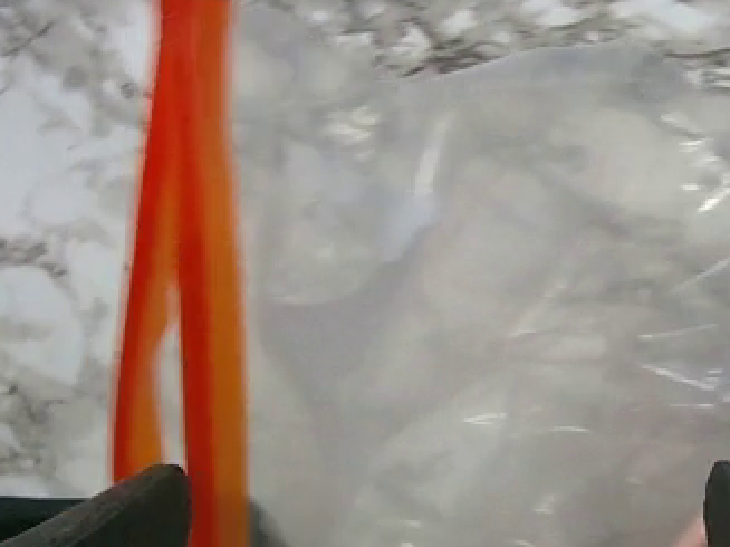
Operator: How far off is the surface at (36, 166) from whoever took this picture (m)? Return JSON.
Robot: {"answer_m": 0.506}
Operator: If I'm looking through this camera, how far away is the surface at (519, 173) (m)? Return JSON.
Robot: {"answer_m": 0.381}
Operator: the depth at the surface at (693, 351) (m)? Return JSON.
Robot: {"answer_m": 0.330}
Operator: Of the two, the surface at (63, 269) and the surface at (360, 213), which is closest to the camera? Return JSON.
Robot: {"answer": "surface at (360, 213)"}
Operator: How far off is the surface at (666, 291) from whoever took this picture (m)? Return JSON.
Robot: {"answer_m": 0.340}
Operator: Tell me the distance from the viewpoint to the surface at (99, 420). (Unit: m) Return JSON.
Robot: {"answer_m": 0.450}
